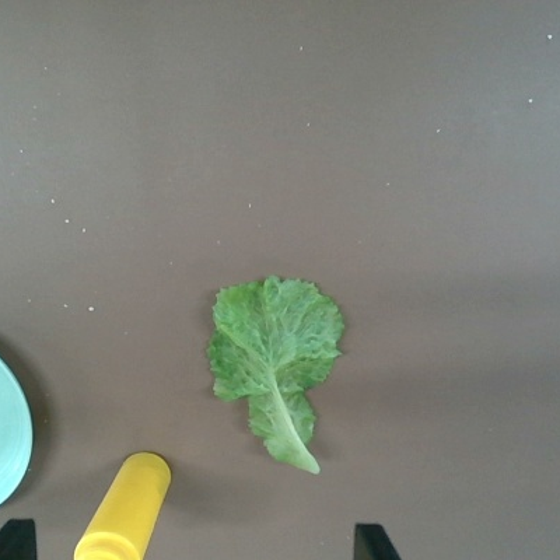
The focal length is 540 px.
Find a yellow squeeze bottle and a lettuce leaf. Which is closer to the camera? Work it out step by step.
Yellow squeeze bottle: at (109, 553), depth ≈ 36.2 cm
Lettuce leaf: at (275, 342), depth ≈ 45.4 cm
Depths: 36.2 < 45.4
Closer to the camera: yellow squeeze bottle
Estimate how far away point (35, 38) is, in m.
0.42
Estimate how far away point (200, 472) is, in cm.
50.8
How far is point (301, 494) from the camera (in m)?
0.51
